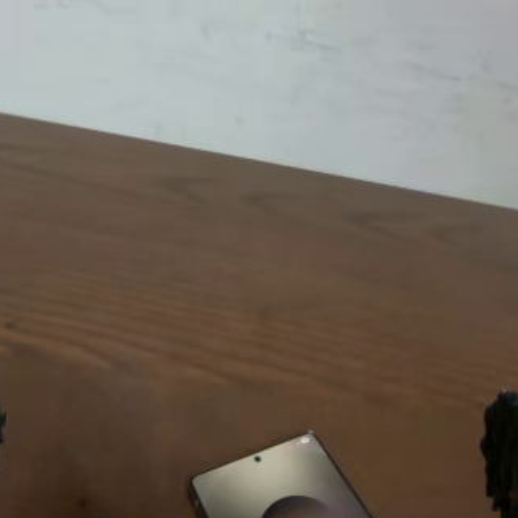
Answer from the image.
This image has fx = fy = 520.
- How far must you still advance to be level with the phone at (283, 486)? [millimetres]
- 109 millimetres
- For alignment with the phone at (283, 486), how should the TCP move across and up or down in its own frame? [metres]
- Right: 0.021 metres, then down: 0.157 metres
